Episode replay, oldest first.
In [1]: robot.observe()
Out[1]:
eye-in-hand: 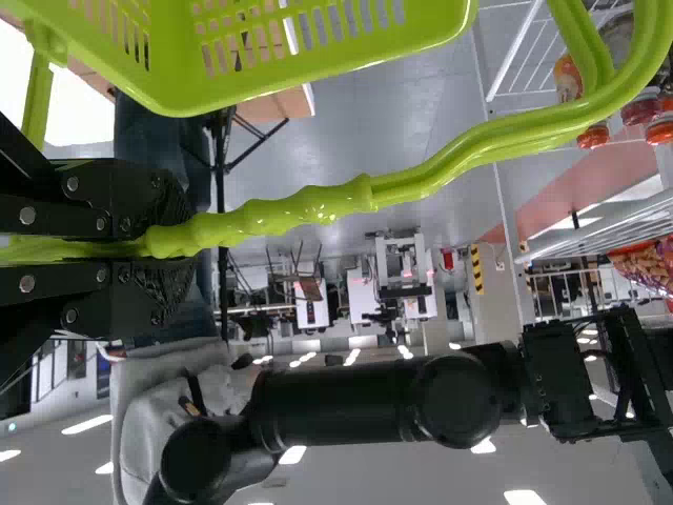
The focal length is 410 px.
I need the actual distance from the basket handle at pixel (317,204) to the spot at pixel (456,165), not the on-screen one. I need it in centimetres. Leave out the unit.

5.3

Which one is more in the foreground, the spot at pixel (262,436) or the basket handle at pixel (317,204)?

basket handle at pixel (317,204)

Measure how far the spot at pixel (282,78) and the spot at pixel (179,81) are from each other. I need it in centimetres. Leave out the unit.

8.1

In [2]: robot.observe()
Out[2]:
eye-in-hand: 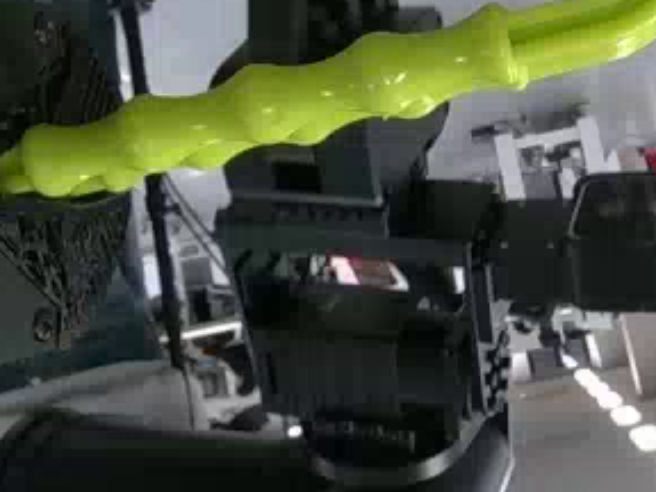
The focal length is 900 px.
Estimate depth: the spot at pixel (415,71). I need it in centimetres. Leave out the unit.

16.4

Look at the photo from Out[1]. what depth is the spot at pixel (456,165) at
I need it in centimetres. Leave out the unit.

15.2

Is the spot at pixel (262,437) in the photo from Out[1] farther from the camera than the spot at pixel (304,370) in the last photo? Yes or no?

Yes.

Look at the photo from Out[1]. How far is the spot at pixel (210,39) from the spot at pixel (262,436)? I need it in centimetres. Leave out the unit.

36.2

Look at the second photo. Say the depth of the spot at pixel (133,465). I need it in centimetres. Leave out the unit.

42.7

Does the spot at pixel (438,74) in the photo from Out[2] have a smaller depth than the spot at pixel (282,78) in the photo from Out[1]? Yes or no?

Yes.

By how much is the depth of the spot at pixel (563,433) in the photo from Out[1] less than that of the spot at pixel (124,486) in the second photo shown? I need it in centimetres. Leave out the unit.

8.3

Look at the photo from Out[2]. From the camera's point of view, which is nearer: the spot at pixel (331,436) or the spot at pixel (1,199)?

spot at pixel (1,199)

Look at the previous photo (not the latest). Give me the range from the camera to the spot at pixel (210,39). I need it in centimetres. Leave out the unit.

32.2

